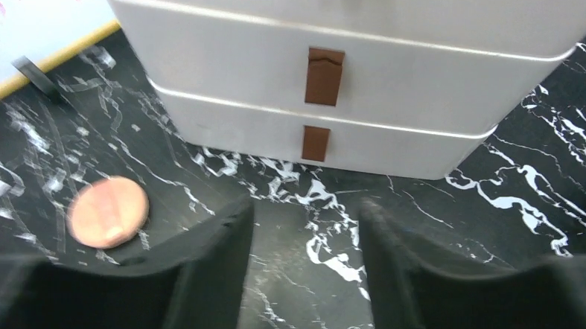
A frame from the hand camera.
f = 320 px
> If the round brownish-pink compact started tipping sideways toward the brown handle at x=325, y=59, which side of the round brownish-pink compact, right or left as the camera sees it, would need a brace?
Right
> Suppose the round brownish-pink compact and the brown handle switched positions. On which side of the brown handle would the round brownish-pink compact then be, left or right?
Right
